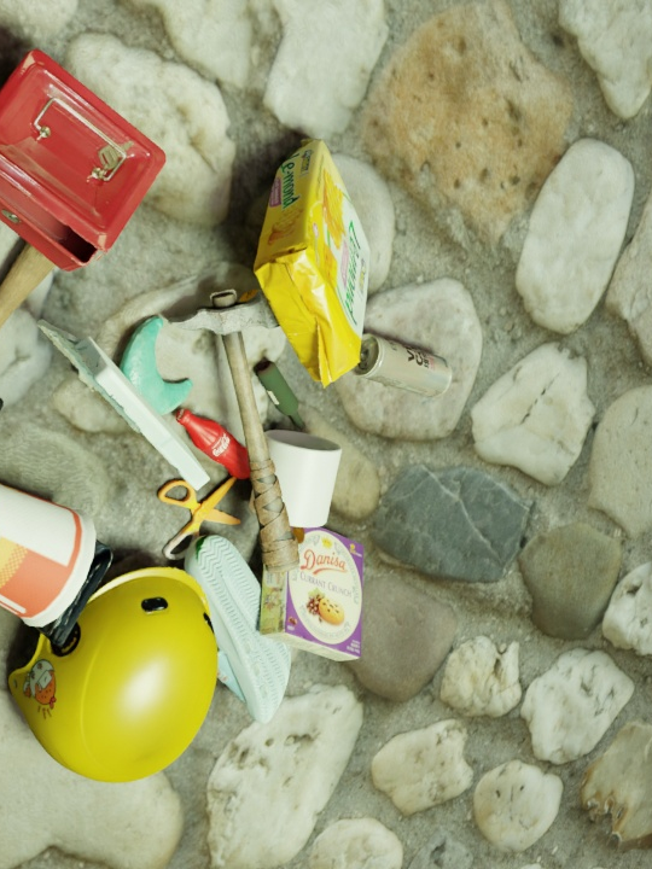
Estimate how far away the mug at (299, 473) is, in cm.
128.8
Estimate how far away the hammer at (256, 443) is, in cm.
119.6
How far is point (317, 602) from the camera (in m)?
1.310
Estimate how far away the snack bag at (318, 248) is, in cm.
114.9
